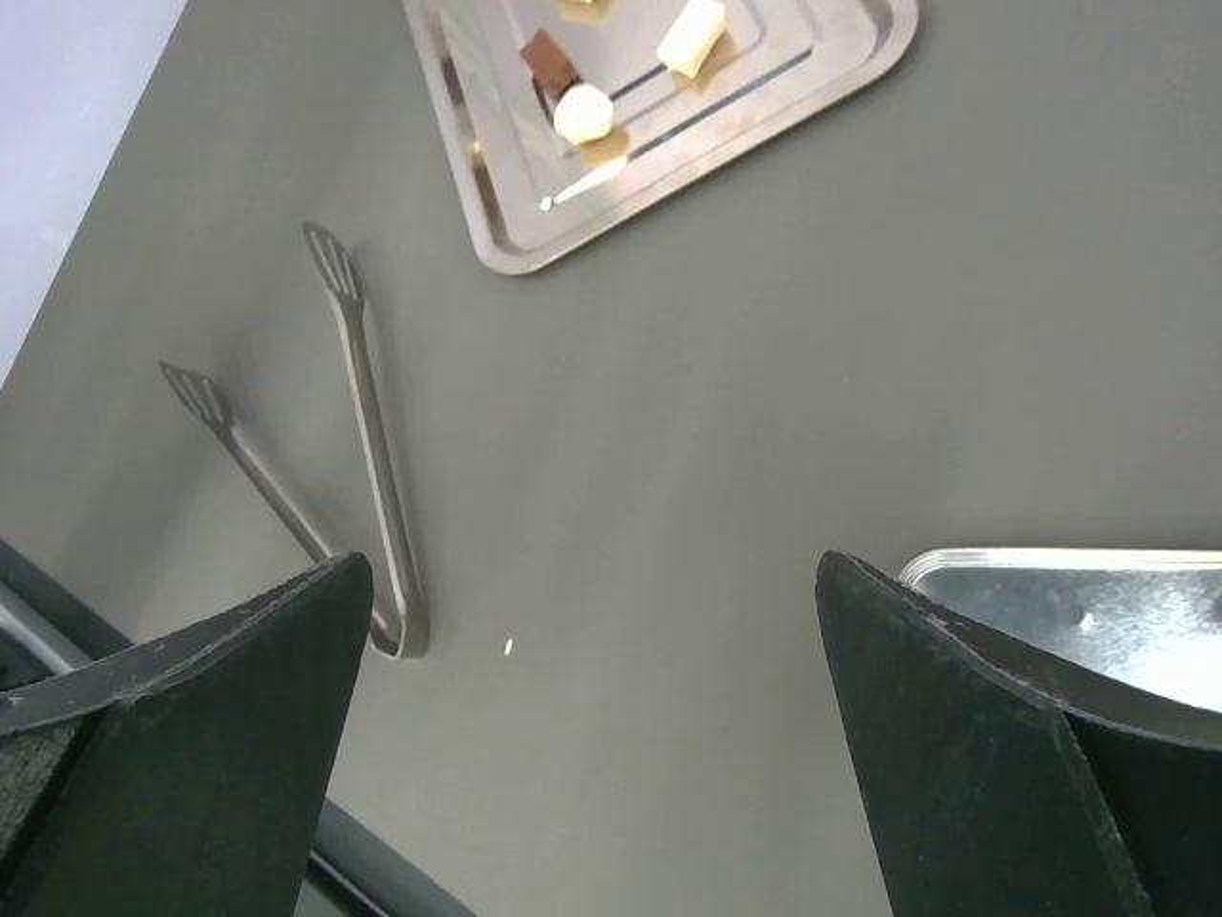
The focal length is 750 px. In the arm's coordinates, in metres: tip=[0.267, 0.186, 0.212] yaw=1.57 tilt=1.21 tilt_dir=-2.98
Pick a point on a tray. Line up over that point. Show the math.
Tray: at (537, 195)
Spot straight below the gripper: (779, 637)
Error right in the picture ≈ -0.121 m
Error up in the picture ≈ 0.253 m
Picture right, in the arm's axes = (cos(yaw), sin(yaw)) = (cos(1.57), sin(1.57)) = (0.001, 1.000)
Picture up, in the arm's axes = (-sin(yaw), cos(yaw)) = (-1.000, 0.001)
Move = error right × picture right + error up × picture up = -0.121 × (0.001, 1.000) + 0.253 × (-1.000, 0.001) = (-0.253, -0.121) m
New position = tip + move = (0.267, 0.186) + (-0.253, -0.121) = (0.014, 0.065) m
Distance to move = √((-0.253)² + (-0.121)²) = 0.280 m
Lined up before the move (within 0.02 m)? 0.280 ≥ 0.02, so no
